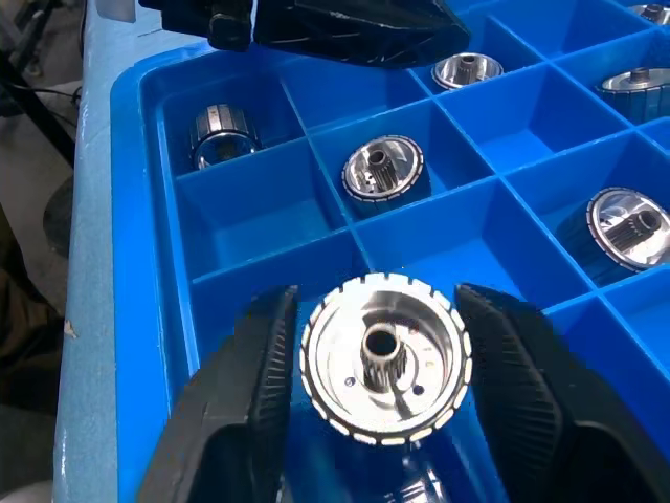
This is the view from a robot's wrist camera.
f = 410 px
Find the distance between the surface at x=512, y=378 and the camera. 7.7 cm
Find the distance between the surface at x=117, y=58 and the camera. 30.2 cm
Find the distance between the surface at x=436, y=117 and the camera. 16.9 cm
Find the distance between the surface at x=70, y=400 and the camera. 15.6 cm
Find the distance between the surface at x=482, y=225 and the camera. 15.6 cm
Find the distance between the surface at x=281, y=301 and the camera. 9.9 cm
